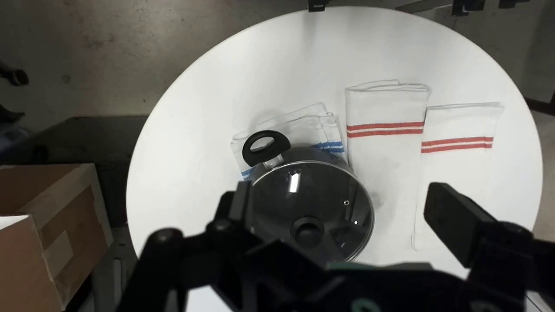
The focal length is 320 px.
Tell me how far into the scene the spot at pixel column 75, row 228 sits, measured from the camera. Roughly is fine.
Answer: Approx. 86 cm
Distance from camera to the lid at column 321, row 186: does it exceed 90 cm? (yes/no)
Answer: No
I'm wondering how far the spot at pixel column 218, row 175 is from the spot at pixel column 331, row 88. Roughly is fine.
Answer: Approx. 30 cm
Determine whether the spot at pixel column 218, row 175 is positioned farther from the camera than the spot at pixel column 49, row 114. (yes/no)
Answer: No
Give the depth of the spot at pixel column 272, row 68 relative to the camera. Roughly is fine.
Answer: Approx. 60 cm
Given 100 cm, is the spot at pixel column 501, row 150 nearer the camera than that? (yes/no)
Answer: Yes
